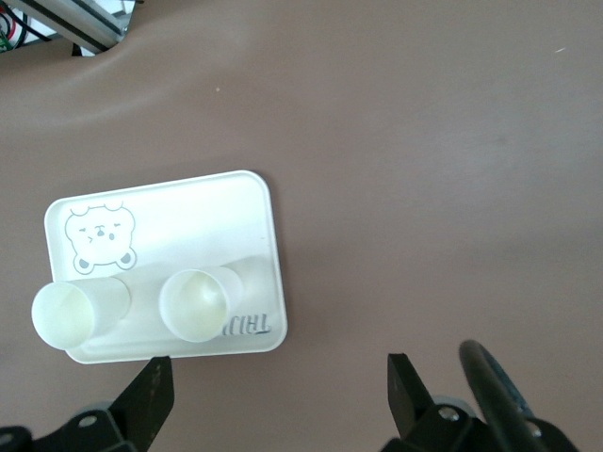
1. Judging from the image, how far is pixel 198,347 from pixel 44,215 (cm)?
27.8 centimetres.
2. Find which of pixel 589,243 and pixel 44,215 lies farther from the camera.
Pixel 44,215.
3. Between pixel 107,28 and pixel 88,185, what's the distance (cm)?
19.8 centimetres.
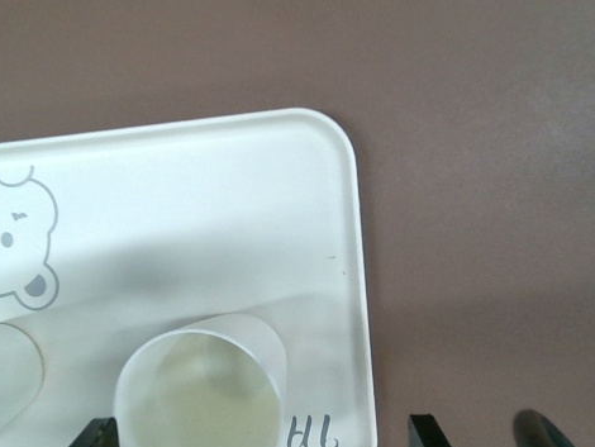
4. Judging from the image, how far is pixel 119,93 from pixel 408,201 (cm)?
18.3 centimetres.
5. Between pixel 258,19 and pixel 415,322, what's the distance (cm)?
19.6 centimetres.
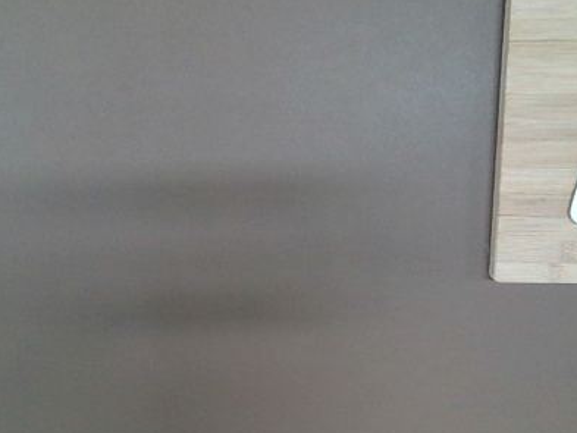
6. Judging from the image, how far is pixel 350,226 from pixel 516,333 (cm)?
16.8 centimetres.
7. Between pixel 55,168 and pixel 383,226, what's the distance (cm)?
27.9 centimetres.
